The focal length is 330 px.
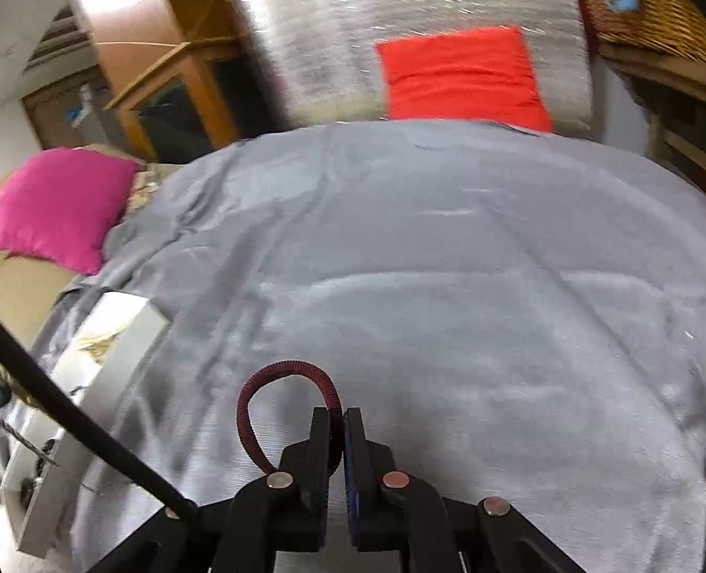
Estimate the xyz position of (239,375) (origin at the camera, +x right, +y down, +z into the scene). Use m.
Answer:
(-0.094, 0.073, 0.252)

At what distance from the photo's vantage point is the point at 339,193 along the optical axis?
497 mm

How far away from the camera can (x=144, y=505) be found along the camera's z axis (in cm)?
16.6

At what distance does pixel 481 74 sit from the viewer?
0.631m

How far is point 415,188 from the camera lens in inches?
17.25

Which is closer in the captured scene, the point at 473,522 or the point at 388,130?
the point at 473,522

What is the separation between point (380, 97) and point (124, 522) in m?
1.095

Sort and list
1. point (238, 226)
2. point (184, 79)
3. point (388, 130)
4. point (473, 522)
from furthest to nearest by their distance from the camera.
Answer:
point (184, 79) → point (388, 130) → point (238, 226) → point (473, 522)

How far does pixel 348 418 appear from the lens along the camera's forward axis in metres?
0.107

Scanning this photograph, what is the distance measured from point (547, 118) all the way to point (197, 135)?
99.8cm

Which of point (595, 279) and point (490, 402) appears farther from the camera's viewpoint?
point (595, 279)

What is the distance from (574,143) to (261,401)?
68.4cm

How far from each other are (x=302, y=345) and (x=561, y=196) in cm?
35.3

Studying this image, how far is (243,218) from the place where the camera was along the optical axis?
535 mm

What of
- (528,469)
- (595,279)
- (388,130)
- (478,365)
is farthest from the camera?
(388,130)

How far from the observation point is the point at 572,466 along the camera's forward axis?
0.127 m

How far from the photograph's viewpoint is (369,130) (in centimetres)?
61.5

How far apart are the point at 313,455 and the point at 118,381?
0.294 meters

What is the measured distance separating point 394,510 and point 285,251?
350mm

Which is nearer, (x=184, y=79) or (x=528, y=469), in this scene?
(x=528, y=469)

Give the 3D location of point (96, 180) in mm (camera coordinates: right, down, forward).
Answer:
(-601, -283, 569)

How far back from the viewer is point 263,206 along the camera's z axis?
1.827ft

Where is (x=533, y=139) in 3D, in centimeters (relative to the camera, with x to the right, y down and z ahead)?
(34.7, -29.6, 51.2)
